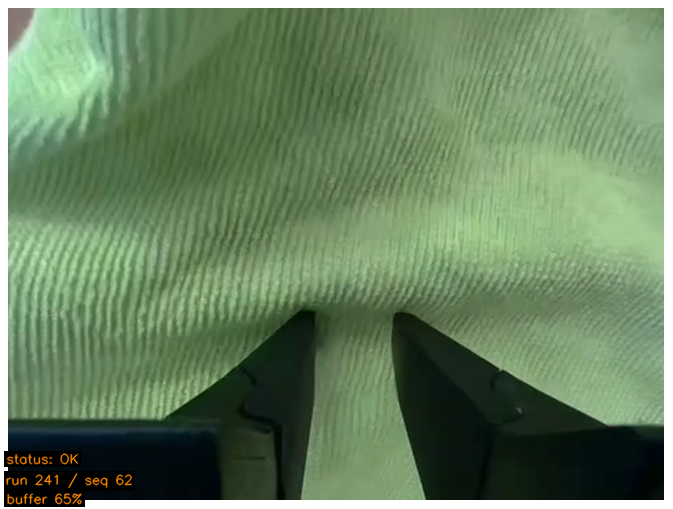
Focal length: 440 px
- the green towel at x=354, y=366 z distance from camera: 11.6 centimeters
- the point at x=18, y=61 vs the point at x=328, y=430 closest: The point at x=18, y=61
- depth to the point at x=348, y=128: 10.7 centimeters
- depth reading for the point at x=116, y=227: 10.3 centimeters
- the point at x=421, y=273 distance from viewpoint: 11.3 centimeters
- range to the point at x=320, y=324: 11.2 centimeters
